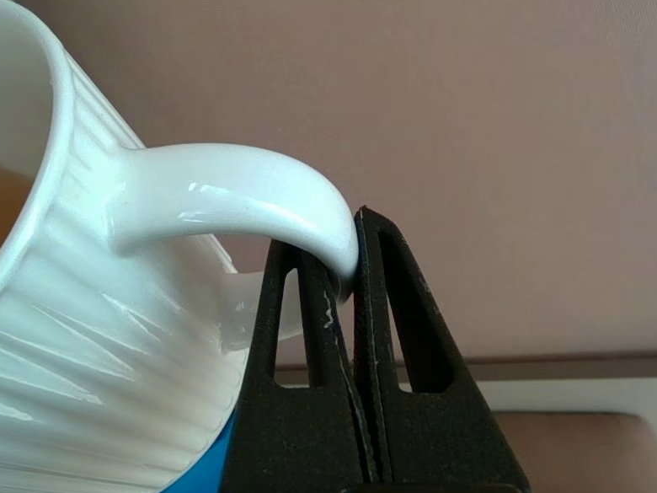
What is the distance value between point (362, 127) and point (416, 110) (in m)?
0.036

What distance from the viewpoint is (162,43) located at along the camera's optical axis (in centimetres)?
33.1

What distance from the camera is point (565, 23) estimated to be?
278 millimetres

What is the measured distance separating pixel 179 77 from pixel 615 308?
14.47 inches

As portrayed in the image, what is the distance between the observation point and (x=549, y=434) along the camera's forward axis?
0.514 metres

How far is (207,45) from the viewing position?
32.6 centimetres

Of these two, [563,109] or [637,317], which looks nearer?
[563,109]

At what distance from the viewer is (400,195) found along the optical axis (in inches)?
15.11

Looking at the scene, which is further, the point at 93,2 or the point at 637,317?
the point at 637,317

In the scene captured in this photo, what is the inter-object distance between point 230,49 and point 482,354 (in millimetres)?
354

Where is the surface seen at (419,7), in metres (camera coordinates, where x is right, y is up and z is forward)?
(0.047, 0.125, 0.284)

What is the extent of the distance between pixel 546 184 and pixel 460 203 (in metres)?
0.056

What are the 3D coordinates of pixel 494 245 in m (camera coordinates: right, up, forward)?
(0.120, 0.001, 0.403)

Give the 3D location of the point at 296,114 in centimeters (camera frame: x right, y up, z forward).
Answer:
(-2.1, 8.6, 35.0)

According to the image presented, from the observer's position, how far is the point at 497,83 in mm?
307

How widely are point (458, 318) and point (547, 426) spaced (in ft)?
0.486

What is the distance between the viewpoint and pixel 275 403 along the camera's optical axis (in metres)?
0.081

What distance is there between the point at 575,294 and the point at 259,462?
407 millimetres

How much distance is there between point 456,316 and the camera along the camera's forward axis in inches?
18.71

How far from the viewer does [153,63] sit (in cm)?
34.5
